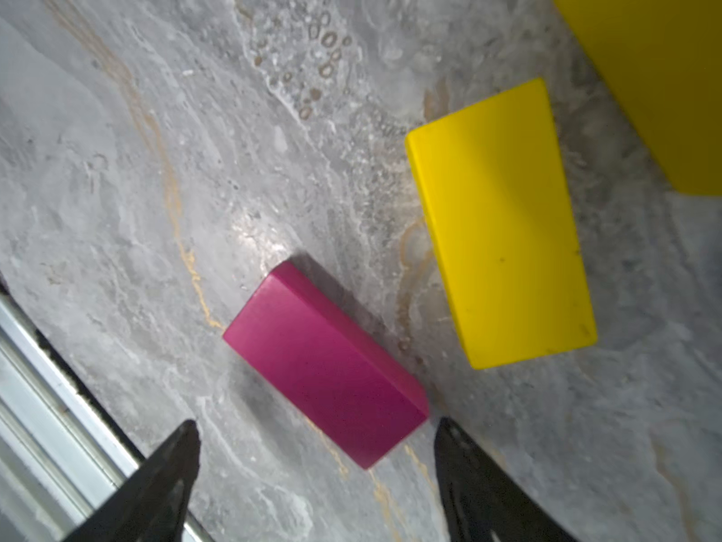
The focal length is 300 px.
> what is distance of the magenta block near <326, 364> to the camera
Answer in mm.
91 millimeters
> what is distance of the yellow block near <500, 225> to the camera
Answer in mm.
79 millimeters
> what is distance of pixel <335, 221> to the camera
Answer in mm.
95 millimeters
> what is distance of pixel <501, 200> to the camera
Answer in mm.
78 millimeters
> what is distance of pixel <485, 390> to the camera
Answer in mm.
104 millimeters
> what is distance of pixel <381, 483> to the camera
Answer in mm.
115 millimeters
